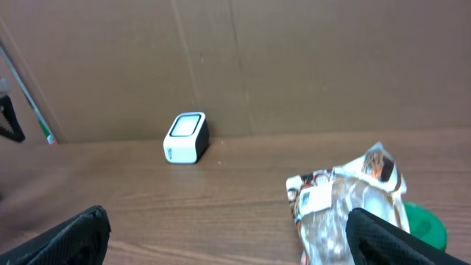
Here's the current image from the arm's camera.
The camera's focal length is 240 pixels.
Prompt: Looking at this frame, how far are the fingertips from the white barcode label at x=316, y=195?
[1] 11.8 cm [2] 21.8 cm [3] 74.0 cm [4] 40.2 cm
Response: [2] 21.8 cm

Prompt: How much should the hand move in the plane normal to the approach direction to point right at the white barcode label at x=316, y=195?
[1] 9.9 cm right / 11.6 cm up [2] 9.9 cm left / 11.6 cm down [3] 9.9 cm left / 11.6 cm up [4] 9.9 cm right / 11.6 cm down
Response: [4] 9.9 cm right / 11.6 cm down

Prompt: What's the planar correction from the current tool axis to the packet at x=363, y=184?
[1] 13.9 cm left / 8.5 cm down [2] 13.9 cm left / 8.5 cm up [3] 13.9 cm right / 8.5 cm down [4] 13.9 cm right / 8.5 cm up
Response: [3] 13.9 cm right / 8.5 cm down

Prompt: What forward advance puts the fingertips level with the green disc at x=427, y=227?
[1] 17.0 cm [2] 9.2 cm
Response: [2] 9.2 cm

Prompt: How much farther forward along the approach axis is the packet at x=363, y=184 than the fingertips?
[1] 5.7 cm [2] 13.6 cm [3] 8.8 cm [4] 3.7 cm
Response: [2] 13.6 cm

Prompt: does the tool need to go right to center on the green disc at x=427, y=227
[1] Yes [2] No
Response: [1] Yes

